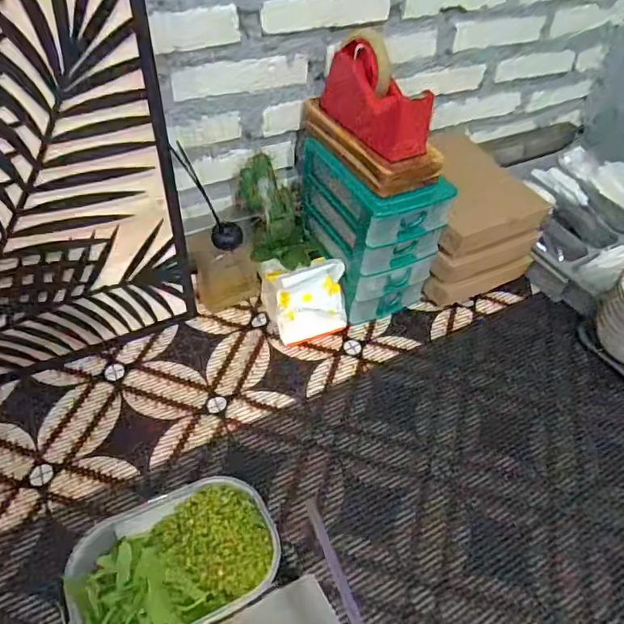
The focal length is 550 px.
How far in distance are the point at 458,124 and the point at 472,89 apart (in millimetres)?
64

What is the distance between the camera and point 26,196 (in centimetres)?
60.0

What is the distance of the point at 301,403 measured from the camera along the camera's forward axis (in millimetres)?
717

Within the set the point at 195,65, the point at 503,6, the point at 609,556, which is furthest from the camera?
the point at 503,6

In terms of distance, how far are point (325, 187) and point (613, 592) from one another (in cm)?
59.8

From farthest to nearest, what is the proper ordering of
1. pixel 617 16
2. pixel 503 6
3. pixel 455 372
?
pixel 617 16 → pixel 503 6 → pixel 455 372

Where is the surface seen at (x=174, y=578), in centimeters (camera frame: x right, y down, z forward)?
(-13.0, 25.2, 51.5)

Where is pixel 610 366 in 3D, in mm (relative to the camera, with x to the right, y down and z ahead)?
(437, 80, 798)

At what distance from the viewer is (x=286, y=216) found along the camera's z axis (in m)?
0.809

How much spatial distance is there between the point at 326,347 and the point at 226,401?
0.168 meters

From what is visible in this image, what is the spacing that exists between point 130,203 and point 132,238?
0.046 meters

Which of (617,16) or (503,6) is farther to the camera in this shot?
(617,16)

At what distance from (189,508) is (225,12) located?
1.845 feet

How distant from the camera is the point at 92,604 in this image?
501 mm

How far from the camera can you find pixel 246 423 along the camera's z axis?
2.255 feet

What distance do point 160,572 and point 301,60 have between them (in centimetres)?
64.3

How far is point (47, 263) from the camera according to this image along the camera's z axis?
0.653 m

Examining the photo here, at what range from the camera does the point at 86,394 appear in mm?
708

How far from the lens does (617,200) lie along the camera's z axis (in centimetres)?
103.4

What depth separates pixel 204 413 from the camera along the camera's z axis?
695 mm

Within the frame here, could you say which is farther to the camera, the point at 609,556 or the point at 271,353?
the point at 271,353

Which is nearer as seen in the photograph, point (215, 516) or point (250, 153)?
point (215, 516)

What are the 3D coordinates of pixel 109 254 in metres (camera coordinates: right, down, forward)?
(-0.256, -0.073, 0.689)
